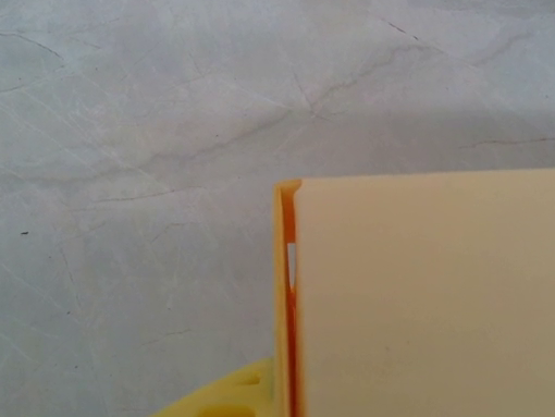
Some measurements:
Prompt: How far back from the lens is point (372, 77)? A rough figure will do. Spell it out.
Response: twenty centimetres

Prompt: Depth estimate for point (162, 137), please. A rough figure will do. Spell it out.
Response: nineteen centimetres

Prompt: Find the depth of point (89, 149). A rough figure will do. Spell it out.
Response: eighteen centimetres

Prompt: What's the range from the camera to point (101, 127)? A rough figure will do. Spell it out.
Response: nineteen centimetres

